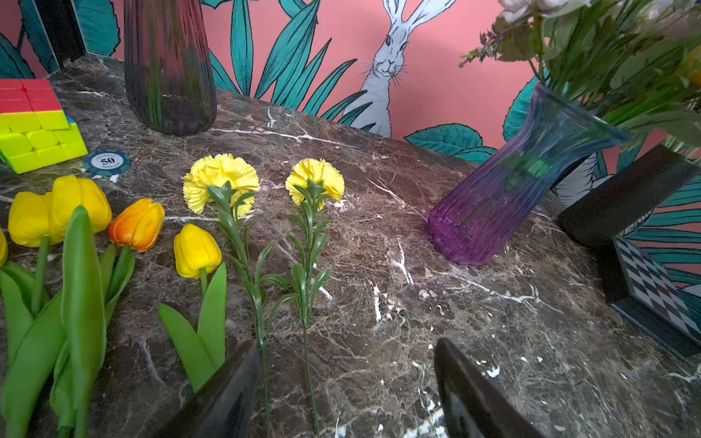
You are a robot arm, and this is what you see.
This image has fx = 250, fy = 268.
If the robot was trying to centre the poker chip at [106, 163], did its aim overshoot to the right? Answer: Yes.
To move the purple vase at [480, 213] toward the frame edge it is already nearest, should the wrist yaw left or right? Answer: Left.
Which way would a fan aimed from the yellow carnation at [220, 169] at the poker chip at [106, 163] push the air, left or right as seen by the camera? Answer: Left.
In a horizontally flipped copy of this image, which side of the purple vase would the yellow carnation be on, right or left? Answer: Right.
